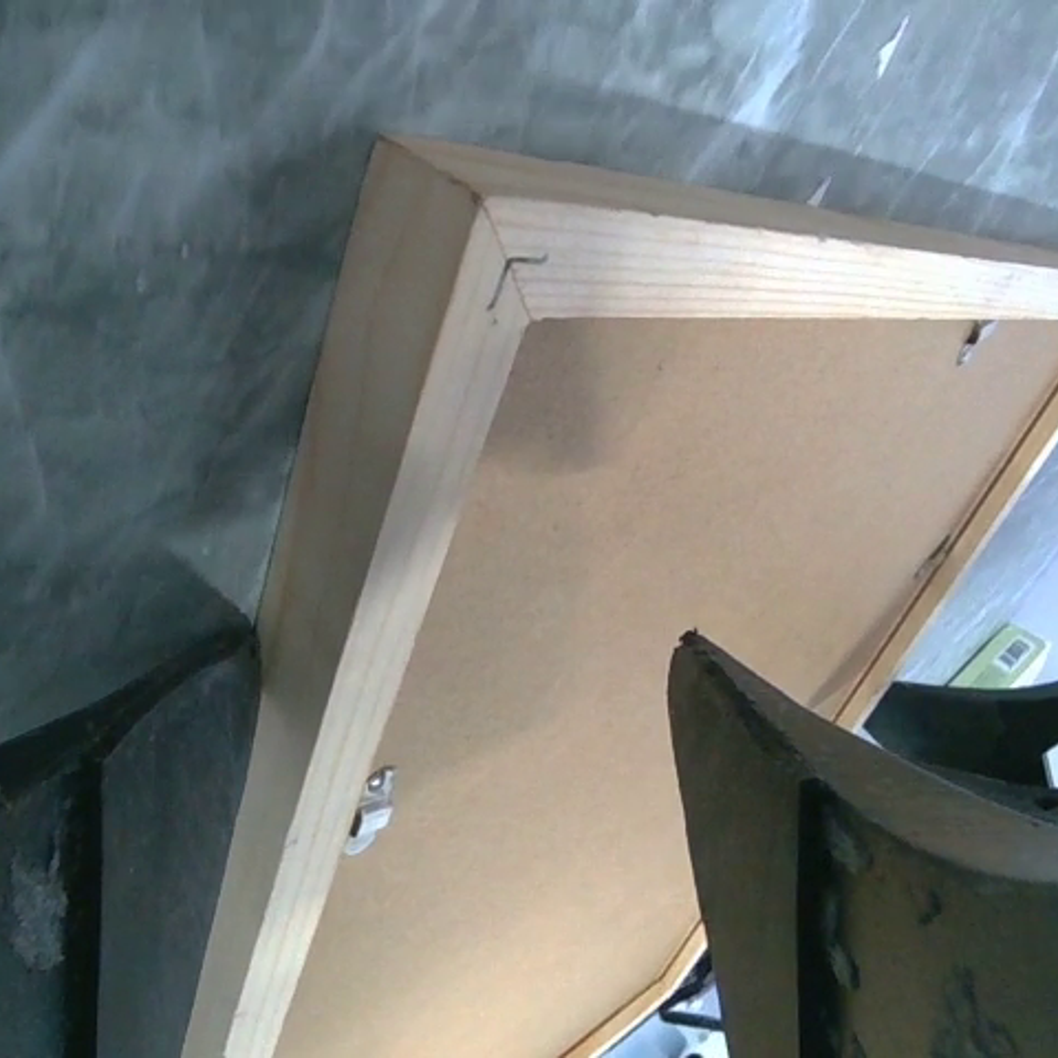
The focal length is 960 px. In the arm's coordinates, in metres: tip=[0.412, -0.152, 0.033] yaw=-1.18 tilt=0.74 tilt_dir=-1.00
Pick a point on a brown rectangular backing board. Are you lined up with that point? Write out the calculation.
Brown rectangular backing board: at (737, 468)
Going straight down, the gripper lands at: (372, 567)
Error right in the image ~ 0.091 m
Error up in the image ~ -0.021 m, ignoring height (the point only appears above the landing spot because of the viewpoint)
Image right, in the arm's axes = (cos(yaw), sin(yaw)) = (cos(-1.18), sin(-1.18)) = (0.381, -0.925)
Image up, in the arm's axes = (-sin(yaw), cos(yaw)) = (0.925, 0.381)
Move = error right * image right + error up * image up = 0.091 * (0.381, -0.925) + (-0.021) * (0.925, 0.381) = (0.015, -0.092) m
Goal = tip + move = (0.412, -0.152) + (0.015, -0.092) = (0.427, -0.244) m
Distance to move = sqrt(0.015**2 + (-0.092)**2) = 0.093 m
Lined up (within 0.02 m)? 0.093 >= 0.02, so no
